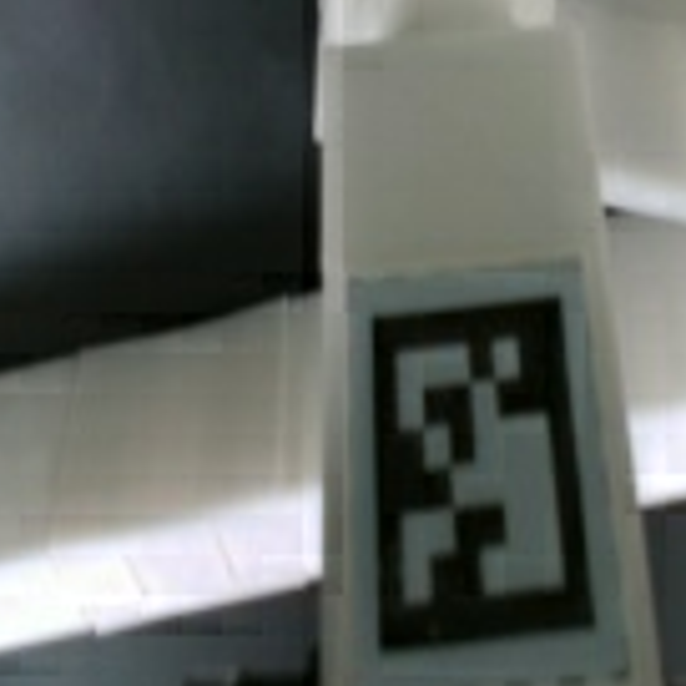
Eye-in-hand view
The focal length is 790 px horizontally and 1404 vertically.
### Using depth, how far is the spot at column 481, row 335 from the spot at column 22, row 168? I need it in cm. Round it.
approximately 13 cm

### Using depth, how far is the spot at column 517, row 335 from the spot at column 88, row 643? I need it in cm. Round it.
approximately 22 cm

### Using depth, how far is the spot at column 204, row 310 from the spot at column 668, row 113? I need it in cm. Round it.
approximately 11 cm

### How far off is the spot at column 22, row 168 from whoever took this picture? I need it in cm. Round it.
approximately 17 cm

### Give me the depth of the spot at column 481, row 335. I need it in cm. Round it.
approximately 8 cm

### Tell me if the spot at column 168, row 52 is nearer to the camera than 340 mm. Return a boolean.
true

